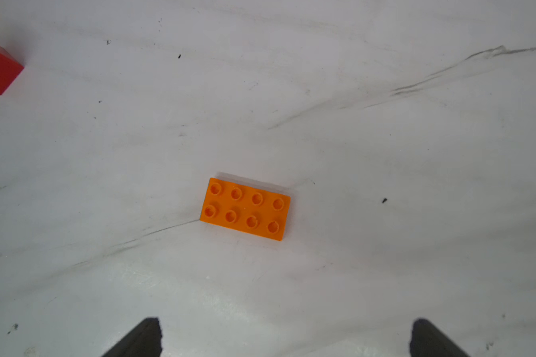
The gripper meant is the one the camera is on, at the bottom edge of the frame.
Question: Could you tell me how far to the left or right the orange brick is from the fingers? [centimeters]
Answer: Just about 3.6 centimeters to the left.

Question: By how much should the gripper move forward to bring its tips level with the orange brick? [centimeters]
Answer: Close to 11.1 centimeters.

